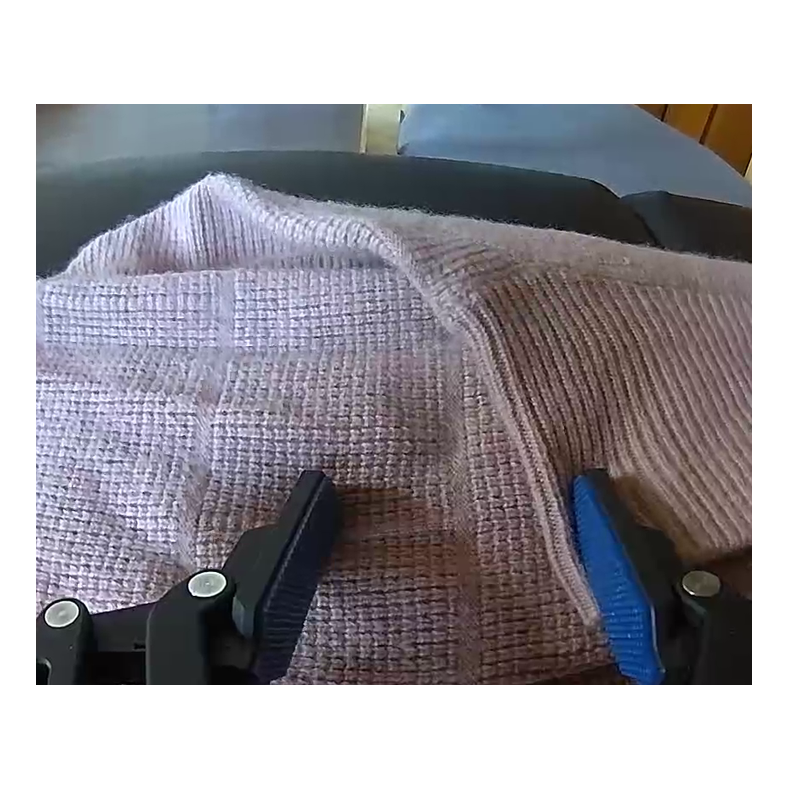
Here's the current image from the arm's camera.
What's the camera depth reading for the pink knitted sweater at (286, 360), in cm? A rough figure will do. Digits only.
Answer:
14
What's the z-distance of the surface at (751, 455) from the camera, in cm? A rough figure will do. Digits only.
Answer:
12
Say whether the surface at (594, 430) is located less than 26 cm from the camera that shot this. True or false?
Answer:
true
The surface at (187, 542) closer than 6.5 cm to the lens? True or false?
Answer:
false
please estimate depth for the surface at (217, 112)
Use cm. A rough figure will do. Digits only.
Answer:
154
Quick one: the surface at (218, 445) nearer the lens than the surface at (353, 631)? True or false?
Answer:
false
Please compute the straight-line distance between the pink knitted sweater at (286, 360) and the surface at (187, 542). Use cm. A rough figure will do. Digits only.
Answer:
5
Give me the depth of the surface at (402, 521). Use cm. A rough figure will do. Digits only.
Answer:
12
